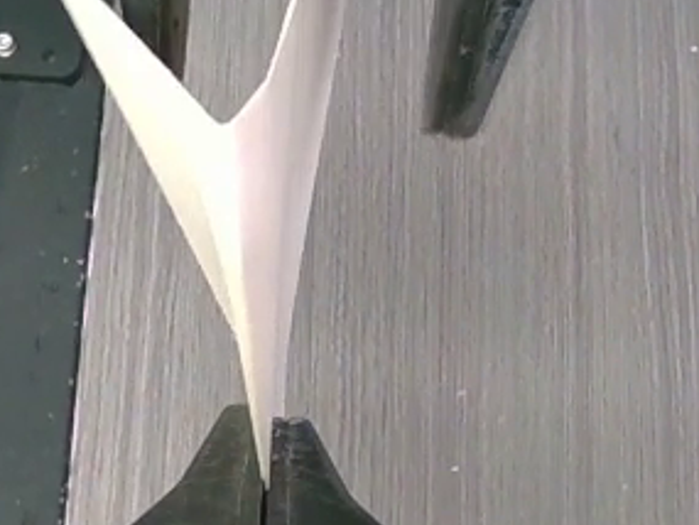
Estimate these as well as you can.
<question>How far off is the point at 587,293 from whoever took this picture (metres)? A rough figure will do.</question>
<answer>about 0.46 metres</answer>
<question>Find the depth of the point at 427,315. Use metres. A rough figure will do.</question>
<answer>about 0.45 metres</answer>
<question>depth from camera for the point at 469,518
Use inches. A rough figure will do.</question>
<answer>about 17 inches</answer>
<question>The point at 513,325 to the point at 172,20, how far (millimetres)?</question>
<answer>about 334 millimetres</answer>
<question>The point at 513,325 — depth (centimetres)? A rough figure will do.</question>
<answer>about 45 centimetres</answer>
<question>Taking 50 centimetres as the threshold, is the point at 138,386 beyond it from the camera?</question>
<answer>no</answer>
